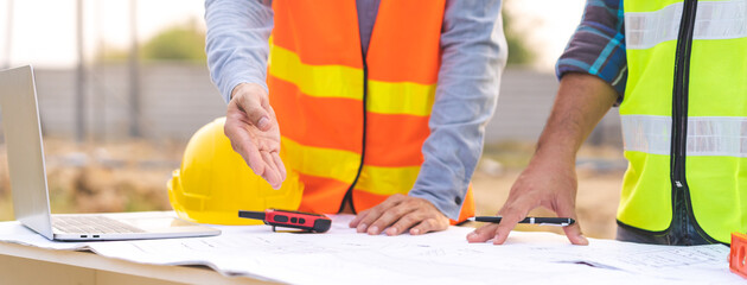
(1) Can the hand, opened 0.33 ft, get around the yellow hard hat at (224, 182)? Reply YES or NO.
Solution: NO
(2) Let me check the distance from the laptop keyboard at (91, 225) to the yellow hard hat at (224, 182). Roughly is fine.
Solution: 1 ft
